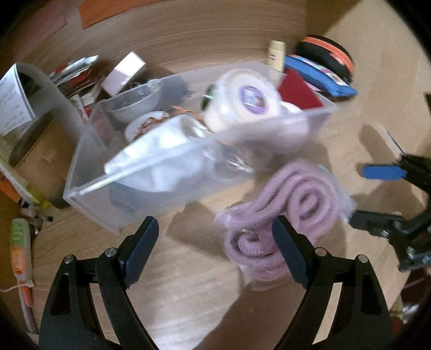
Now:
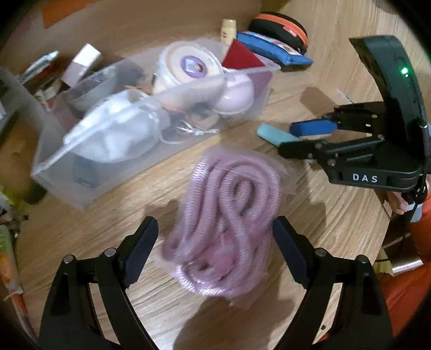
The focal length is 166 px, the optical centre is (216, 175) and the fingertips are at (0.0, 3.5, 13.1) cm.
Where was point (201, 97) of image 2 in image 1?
[262, 137]
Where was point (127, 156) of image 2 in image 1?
[174, 189]
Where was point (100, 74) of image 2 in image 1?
[144, 86]
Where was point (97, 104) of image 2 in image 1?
[140, 121]
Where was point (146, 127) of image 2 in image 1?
[198, 164]
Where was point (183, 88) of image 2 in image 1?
[246, 128]
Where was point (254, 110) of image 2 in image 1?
[306, 147]
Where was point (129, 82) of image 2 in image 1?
[174, 97]
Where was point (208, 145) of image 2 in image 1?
[257, 184]
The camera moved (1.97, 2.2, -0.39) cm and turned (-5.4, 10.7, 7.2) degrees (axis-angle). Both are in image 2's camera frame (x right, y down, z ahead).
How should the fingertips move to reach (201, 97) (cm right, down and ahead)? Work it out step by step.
Match in image 1: (262, 137)
Lens distortion: too large to triangulate
Depth ≈ 13.1 cm
Right of the camera ≈ -1.2 cm
Down from the camera ≈ -6.7 cm
Offset = (right, down, depth) - fingertips = (-1.2, -6.7, 13.1) - (0.0, 3.5, 13.1) = (-1.2, -10.2, 0.0) cm
Would the fingertips close on that exact spot? no
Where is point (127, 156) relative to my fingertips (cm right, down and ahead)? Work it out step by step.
Match in image 1: (174, 189)
Lens distortion: too large to triangulate
Depth ≈ 13.0 cm
Right of the camera ≈ -7.8 cm
Down from the camera ≈ -1.6 cm
Offset = (right, down, depth) - fingertips = (-7.8, -1.6, 13.0) - (0.0, 3.5, 13.1) = (-7.8, -5.1, -0.1) cm
Would the fingertips close on that exact spot? no
